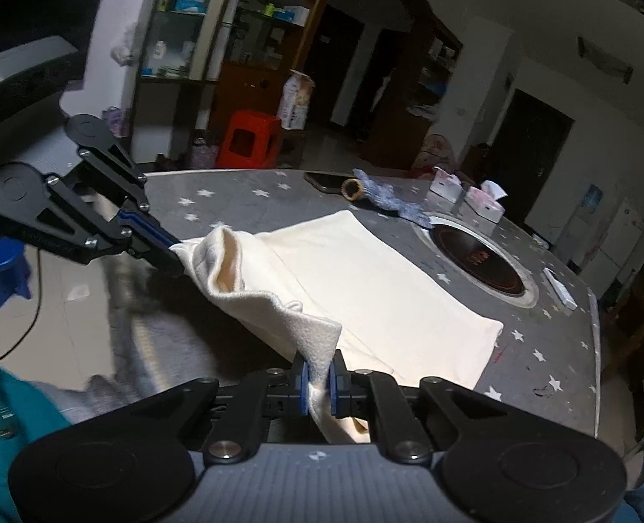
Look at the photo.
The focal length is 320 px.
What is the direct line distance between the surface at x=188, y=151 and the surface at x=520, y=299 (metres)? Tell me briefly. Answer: Best guess: 1.87 m.
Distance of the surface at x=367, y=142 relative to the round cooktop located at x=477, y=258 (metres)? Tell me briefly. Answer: 3.79 m
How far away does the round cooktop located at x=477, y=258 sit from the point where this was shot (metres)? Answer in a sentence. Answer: The depth is 0.58 m.
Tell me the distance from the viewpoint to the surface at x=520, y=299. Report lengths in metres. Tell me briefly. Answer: Roughly 0.49 m from the viewpoint.
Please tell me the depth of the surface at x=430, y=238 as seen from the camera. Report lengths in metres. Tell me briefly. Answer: Close to 0.57 m.
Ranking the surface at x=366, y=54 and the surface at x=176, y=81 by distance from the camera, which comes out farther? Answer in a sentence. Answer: That's the surface at x=366, y=54.
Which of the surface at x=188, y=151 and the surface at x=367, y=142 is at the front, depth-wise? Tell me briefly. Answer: The surface at x=188, y=151, it seems.
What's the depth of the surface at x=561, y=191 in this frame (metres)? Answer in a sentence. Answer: It's roughly 3.68 m from the lens.
